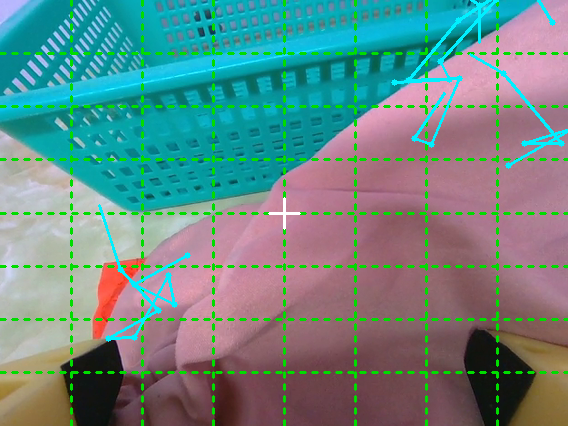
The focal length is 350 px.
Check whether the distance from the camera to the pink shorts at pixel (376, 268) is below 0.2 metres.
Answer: Yes.
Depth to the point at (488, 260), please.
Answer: 0.085 metres.
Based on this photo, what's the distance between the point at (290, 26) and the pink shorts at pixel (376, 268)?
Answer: 0.320 metres.
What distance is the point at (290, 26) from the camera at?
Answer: 0.343 metres.
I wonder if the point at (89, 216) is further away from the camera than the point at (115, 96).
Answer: Yes.
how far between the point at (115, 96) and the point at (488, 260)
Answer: 0.138 metres.
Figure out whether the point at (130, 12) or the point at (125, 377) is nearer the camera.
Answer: The point at (125, 377).
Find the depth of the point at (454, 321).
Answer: 0.088 metres.
